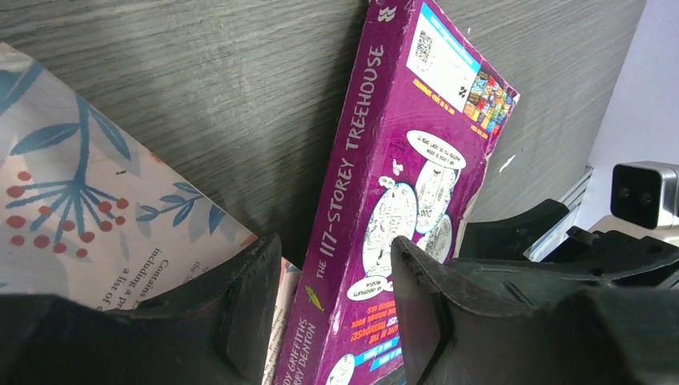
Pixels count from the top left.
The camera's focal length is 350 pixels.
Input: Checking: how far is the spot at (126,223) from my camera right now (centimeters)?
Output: 10.0 cm.
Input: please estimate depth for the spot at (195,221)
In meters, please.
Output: 0.117 m.
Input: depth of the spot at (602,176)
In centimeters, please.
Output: 55.5 cm.
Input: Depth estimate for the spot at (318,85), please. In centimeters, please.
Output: 16.1 cm.
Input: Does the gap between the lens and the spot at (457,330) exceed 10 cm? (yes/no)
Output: No.
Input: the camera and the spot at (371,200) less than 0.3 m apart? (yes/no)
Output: Yes.
